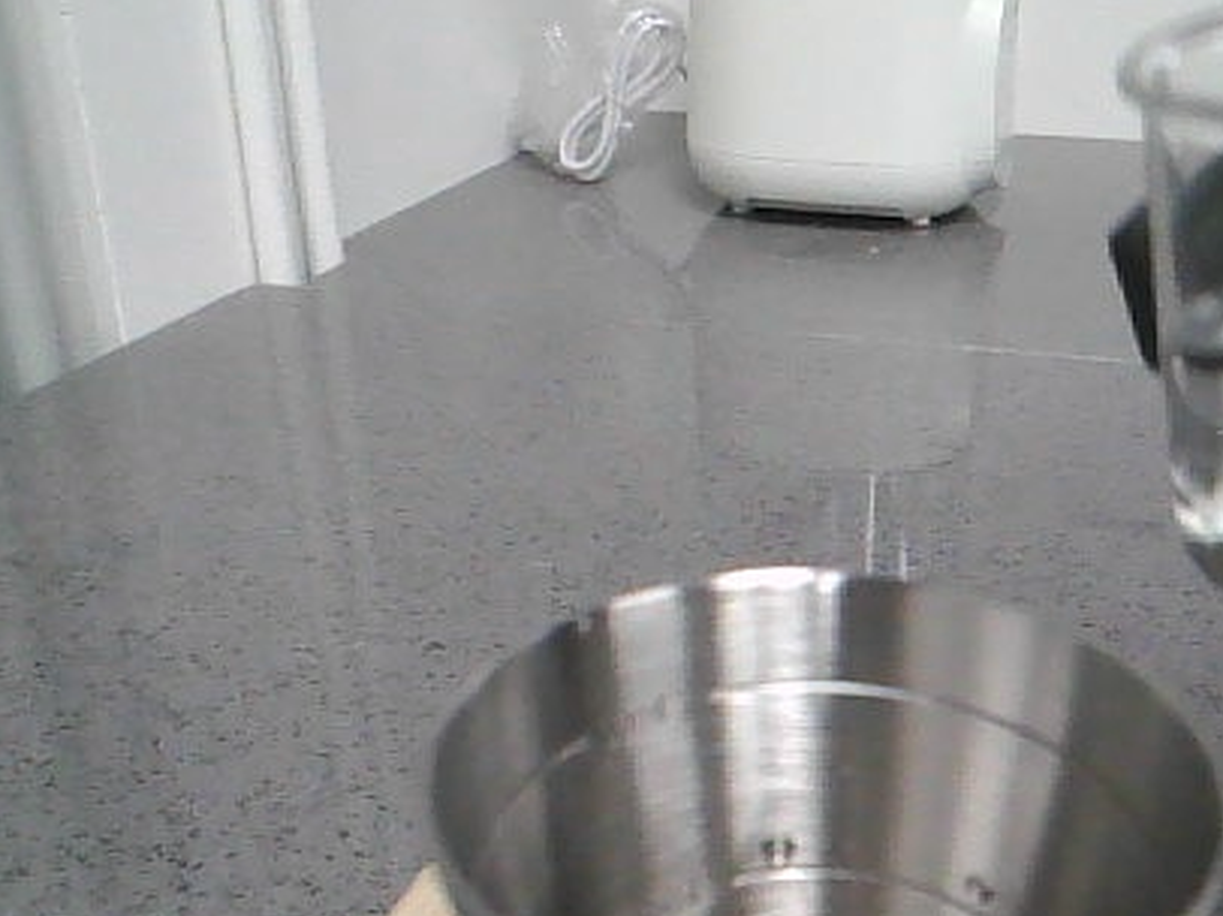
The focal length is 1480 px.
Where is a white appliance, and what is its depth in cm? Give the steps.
Position in the image: (853, 46)
Edge pixels: (685, 61), (1007, 61)
Size in pixels = 1007 - 685 = 322 px
Actual size ~ 20.7 cm
Distance from the camera = focal length * actual size / size in pixels = 1480 * 20.7 / 322 = 95.1 cm
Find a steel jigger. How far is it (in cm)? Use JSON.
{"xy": [835, 806], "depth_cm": 11.1}
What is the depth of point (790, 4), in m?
0.905
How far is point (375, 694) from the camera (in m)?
0.436
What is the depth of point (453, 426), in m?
0.632
